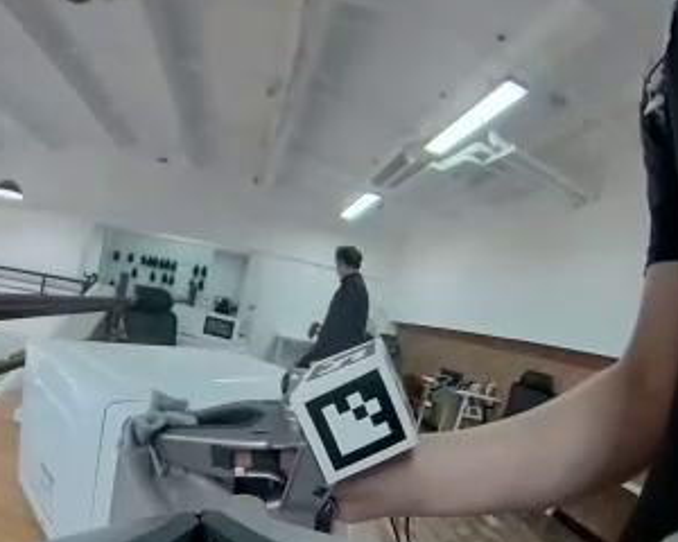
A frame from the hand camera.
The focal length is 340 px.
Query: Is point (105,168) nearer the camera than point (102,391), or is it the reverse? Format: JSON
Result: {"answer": "point (102,391)"}
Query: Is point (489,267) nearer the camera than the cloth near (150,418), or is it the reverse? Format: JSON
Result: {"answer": "cloth near (150,418)"}
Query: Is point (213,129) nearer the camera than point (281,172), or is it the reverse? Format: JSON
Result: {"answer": "point (213,129)"}
